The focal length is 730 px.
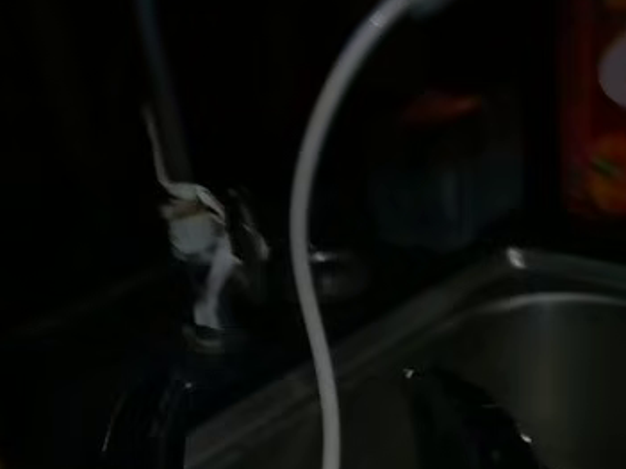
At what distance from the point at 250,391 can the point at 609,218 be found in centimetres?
34.1

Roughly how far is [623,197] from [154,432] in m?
0.600

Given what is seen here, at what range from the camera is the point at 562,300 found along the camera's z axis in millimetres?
580

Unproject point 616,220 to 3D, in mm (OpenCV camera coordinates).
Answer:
(249, -10, 631)

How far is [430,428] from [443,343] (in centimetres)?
48.3

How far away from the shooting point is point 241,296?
1.509ft

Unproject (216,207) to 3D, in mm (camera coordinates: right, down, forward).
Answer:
(-61, -16, 460)

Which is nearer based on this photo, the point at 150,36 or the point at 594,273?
the point at 150,36

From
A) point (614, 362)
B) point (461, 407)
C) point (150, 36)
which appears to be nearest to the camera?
point (461, 407)

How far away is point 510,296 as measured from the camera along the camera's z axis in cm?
59.3

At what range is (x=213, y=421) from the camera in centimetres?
45.9

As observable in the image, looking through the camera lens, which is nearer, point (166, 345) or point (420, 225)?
point (166, 345)

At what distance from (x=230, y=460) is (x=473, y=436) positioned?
15.27 inches

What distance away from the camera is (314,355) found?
1.596 feet

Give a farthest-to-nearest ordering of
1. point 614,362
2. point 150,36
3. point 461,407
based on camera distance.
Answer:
point 614,362 → point 150,36 → point 461,407

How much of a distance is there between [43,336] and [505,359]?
35.5 cm

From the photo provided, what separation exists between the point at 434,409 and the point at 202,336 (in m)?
0.422

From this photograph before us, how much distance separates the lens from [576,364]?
58.2cm

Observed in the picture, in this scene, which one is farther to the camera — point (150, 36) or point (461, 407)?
point (150, 36)

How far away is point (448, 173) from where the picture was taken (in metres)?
0.610

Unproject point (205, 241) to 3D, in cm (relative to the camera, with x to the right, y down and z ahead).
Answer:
(-6.9, 0.5, 46.3)

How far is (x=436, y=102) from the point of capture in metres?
0.633

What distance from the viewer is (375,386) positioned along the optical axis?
20.86 inches
